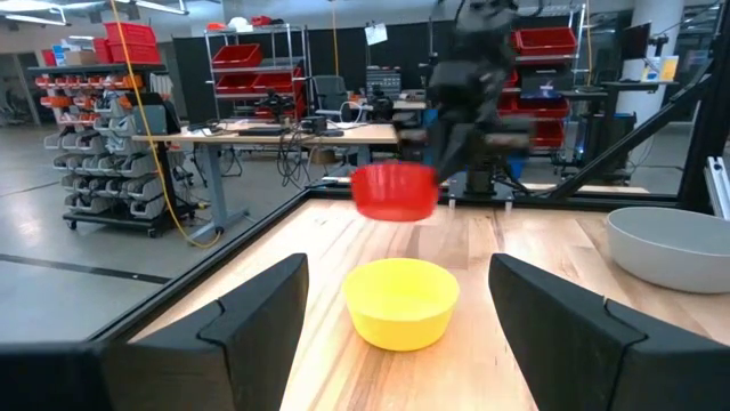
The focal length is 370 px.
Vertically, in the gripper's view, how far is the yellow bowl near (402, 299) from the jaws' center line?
17.8 cm down

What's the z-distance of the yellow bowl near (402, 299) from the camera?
40.7 cm

